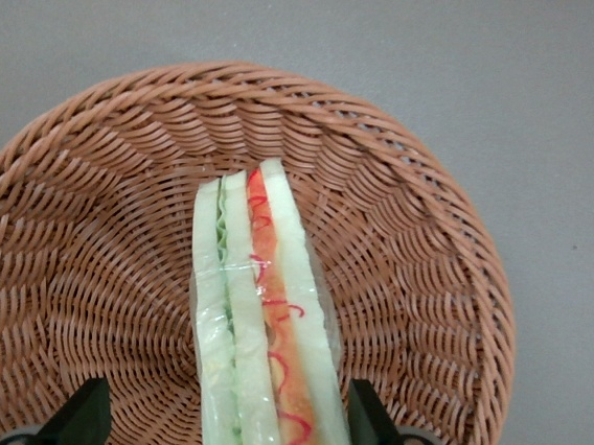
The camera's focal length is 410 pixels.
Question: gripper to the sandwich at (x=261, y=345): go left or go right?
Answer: right

